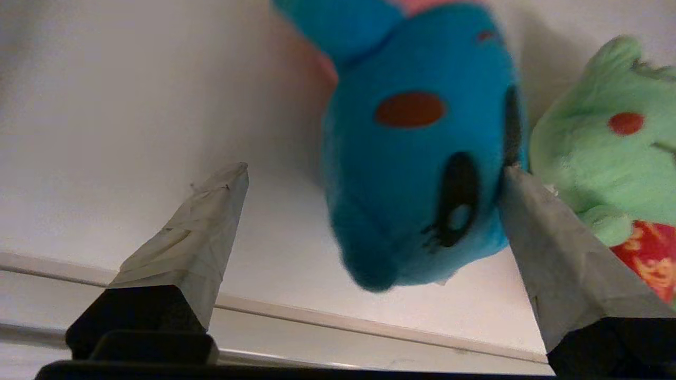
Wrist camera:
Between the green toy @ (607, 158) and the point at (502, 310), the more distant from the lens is the point at (502, 310).
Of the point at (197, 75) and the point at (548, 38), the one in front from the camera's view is the point at (197, 75).
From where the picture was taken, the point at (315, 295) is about 185 millimetres away.
